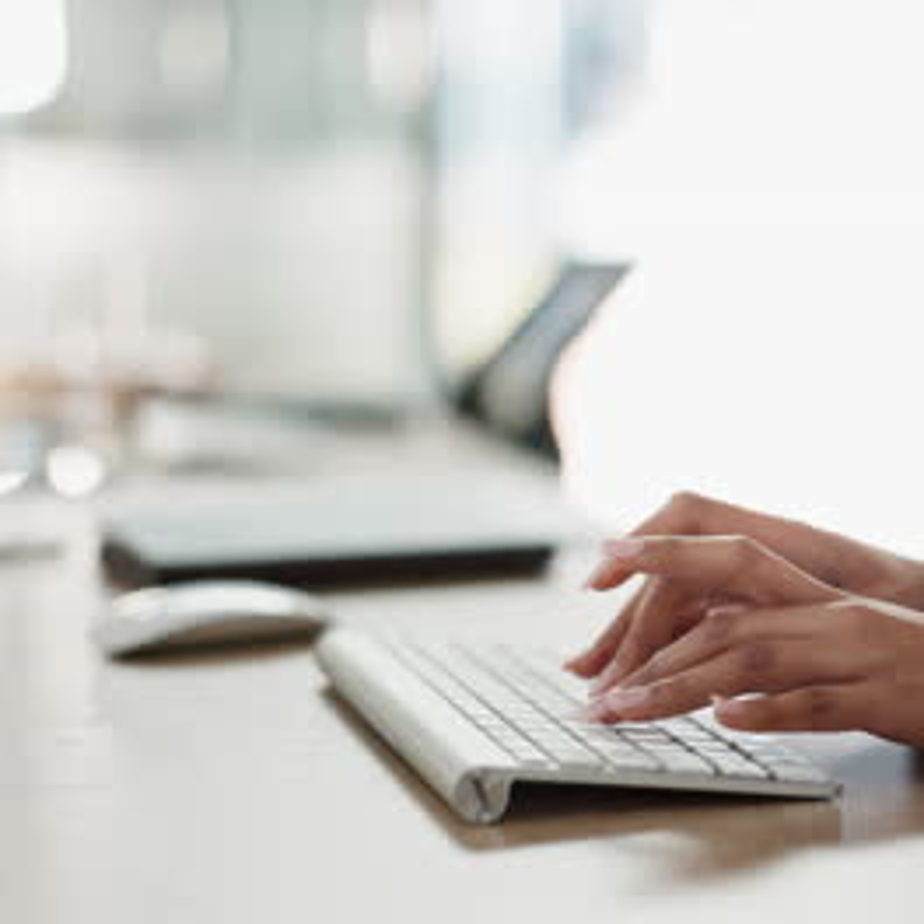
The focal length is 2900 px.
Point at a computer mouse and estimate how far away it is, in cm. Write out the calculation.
Position in the image: (204, 617)
Endpoints: (92, 628), (323, 607)
Span in pixels = √((323 - 92)² + (628 - 607)²) = 232 px
Physical span ≈ 10.7 cm
Distance from the camera = focal length × physical span / span in pixels = 2900 × 10.7 / 232 = 133.7 cm
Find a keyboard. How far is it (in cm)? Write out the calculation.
Position in the image: (537, 726)
Endpoints: (323, 670), (834, 792)
Span in pixels = √((834 - 323)² + (792 - 670)²) = 525 px
Physical span ≈ 19.3 cm
Distance from the camera = focal length × physical span / span in pixels = 2900 × 19.3 / 525 = 106.6 cm
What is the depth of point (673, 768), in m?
1.01
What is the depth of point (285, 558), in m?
1.56
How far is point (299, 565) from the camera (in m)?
1.56
